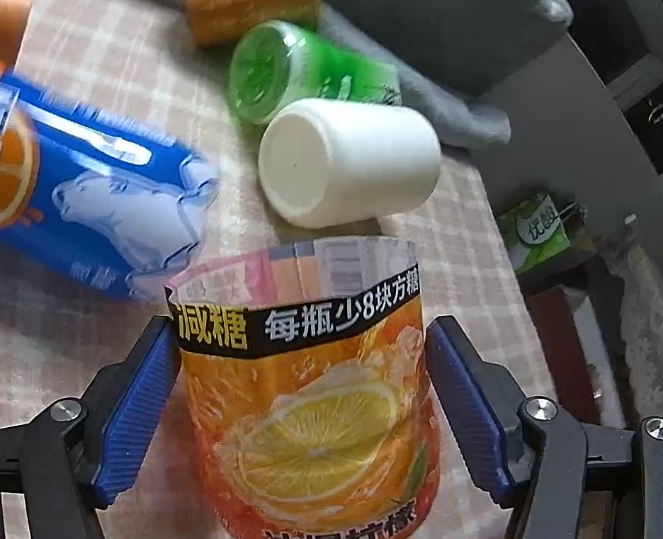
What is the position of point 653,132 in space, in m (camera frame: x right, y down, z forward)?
(1.474, -0.551, 1.504)

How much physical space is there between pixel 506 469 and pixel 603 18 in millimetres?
1763

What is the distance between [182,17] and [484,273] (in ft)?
1.103

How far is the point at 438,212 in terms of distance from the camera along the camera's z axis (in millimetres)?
378

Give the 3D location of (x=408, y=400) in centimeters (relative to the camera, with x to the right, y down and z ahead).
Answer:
(2.0, 3.4, 10.9)

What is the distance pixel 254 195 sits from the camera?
24.9 cm

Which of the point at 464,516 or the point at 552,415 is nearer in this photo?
the point at 552,415

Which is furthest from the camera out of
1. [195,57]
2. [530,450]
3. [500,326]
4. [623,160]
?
[623,160]

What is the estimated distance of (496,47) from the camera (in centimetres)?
40.9

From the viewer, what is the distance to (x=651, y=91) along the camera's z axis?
4.706 feet

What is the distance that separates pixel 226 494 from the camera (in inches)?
4.24

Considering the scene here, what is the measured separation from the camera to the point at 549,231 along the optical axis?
0.673 m

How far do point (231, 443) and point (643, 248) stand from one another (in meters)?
1.212

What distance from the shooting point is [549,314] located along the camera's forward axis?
0.695 metres

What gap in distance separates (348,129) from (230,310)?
0.479 ft

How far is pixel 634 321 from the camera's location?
91.2 cm

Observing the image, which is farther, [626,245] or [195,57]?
[626,245]

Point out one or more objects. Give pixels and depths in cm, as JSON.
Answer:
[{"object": "blue Arctic Ocean cup", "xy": [51, 171], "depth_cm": 11.4}, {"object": "white cup", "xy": [348, 163], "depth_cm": 21.3}, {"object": "lemon label", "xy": [313, 418], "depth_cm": 9.9}, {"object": "green cup", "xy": [292, 71], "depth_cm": 22.6}]
